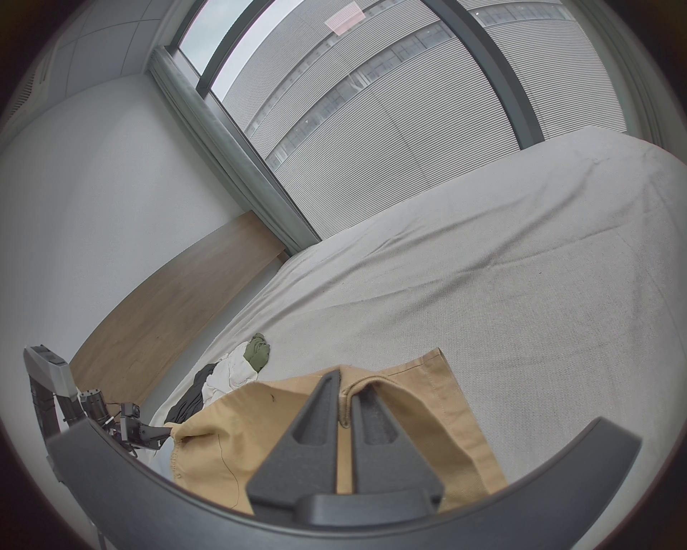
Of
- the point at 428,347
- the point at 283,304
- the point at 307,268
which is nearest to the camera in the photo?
the point at 428,347

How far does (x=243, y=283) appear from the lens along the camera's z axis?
103.6cm

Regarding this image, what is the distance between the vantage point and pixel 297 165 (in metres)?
1.03

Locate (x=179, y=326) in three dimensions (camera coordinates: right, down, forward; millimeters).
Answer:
(-806, 248, 711)

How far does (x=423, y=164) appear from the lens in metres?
0.77

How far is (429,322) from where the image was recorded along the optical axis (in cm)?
22.1

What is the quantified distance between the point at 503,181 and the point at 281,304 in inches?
31.13

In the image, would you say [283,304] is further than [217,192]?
No

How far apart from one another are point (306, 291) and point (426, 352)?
444mm

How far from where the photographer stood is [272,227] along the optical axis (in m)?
1.23

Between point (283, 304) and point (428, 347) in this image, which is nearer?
point (428, 347)

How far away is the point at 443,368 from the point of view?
160 mm

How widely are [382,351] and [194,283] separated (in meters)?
1.04

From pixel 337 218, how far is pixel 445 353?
3.511 ft

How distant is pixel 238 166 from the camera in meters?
0.98

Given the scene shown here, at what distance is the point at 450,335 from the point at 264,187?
1.24 m

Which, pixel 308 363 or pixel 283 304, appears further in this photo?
pixel 283 304

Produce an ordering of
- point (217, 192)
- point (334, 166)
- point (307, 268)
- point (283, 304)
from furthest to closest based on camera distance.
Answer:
point (217, 192) > point (334, 166) > point (307, 268) > point (283, 304)

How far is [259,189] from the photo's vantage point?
105.6 centimetres

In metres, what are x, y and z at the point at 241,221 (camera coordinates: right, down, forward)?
(-0.692, -0.371, 1.140)

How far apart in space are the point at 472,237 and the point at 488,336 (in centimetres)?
20.3

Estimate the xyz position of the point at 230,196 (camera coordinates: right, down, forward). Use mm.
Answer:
(-829, -585, 1172)

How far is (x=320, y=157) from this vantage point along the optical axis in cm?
94.7
